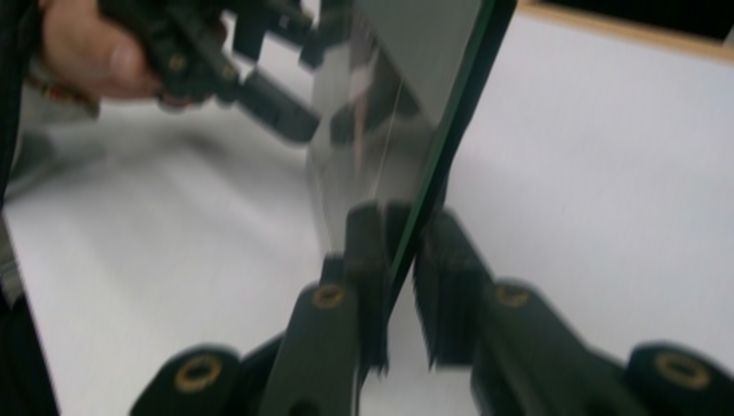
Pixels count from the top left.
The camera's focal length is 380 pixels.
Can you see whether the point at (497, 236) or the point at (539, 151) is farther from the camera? I'd go with the point at (539, 151).
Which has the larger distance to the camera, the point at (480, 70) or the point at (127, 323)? It's the point at (127, 323).
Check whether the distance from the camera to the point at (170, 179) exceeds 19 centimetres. Yes
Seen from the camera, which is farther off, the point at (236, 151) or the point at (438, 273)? The point at (236, 151) is further away.
